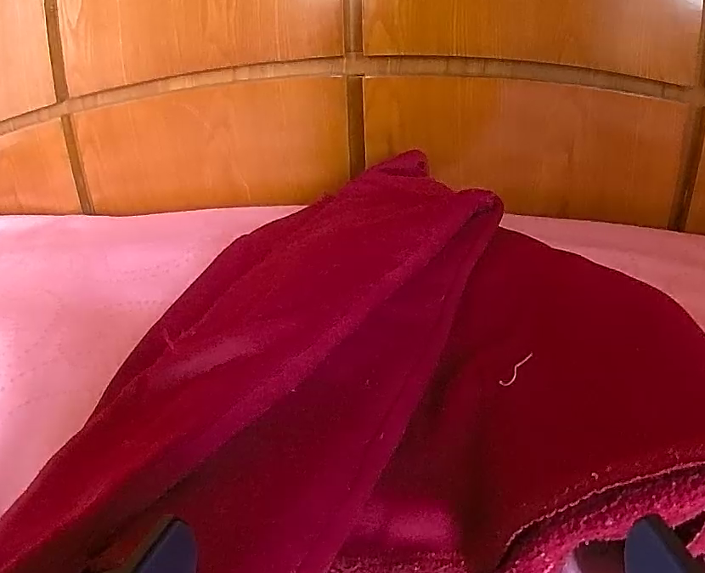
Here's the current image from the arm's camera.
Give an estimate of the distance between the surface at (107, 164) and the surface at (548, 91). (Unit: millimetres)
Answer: Roughly 446mm.
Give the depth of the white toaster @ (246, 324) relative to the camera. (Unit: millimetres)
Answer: No white toaster in view, so I can't say.
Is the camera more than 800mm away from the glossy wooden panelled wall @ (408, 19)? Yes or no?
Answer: no
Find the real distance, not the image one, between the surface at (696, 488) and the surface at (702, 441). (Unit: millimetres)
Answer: My estimate is 13mm.
